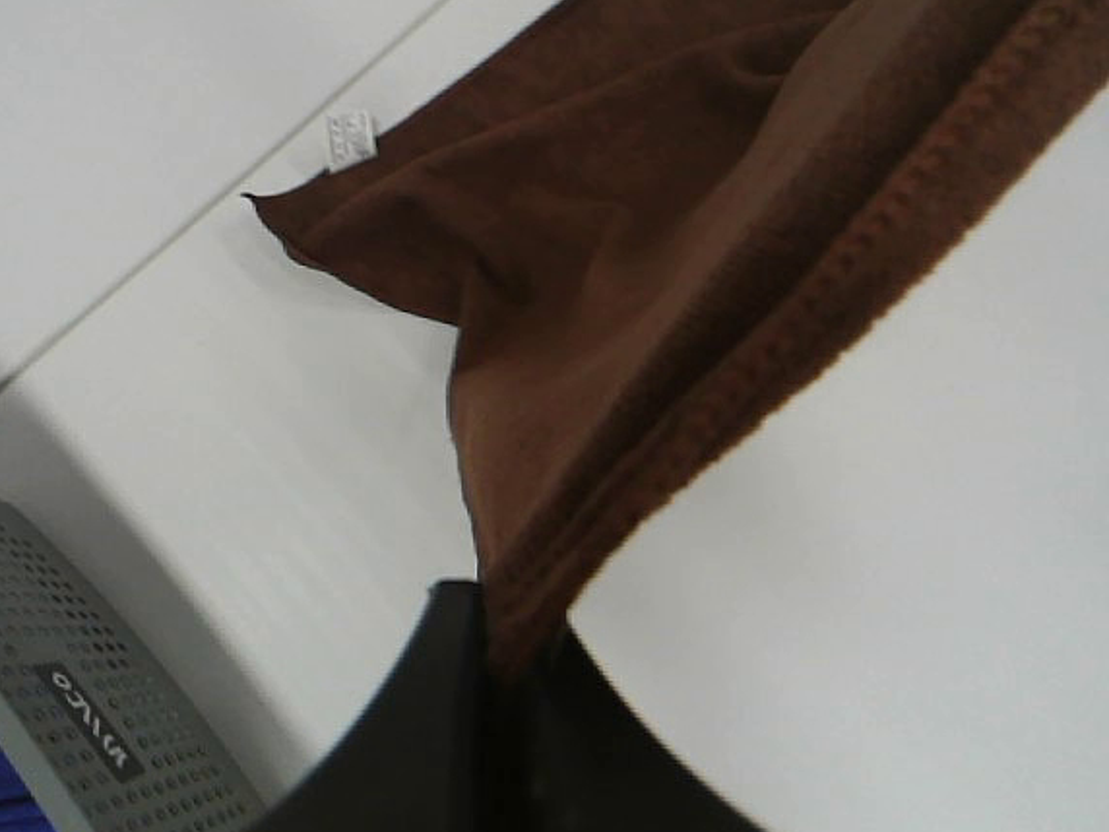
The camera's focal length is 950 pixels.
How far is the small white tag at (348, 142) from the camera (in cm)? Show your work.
Real size ≈ 2.8 cm
Opposite edges: (328, 142), (377, 142)
Apparent size = 377 - 328 = 49 px
Depth = focal length × real size / apparent size = 950 × 2.8 / 49 = 54.3 cm
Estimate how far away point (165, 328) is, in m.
0.523
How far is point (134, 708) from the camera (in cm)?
40.2
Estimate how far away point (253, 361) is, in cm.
50.9
